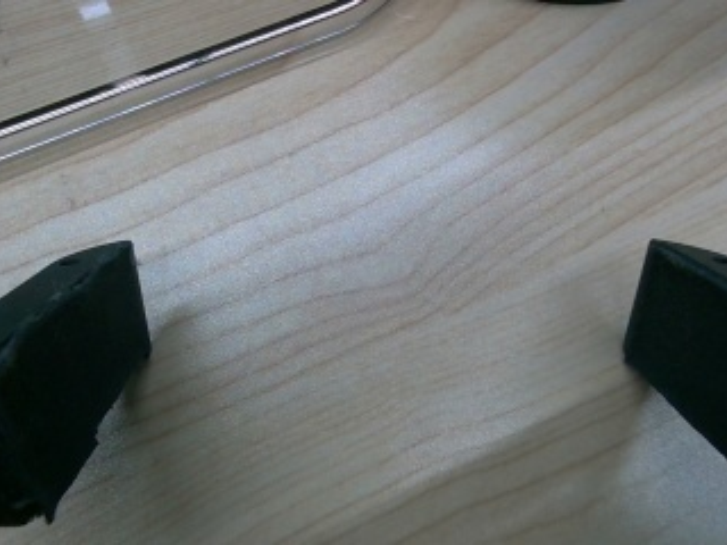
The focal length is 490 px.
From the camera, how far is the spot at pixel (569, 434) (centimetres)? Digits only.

9.5

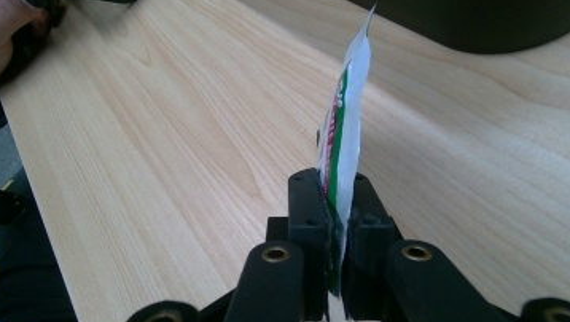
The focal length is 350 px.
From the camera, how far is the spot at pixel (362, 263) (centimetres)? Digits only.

7.4

